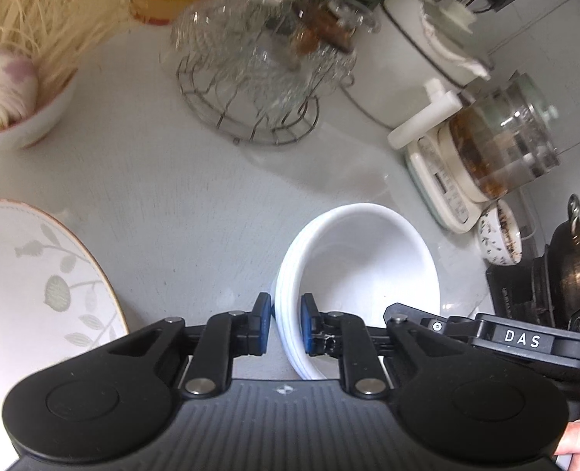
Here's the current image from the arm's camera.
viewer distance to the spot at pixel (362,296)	21 cm.
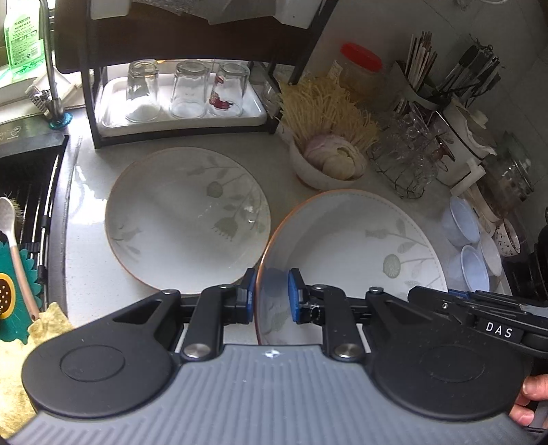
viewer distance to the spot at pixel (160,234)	27 cm.
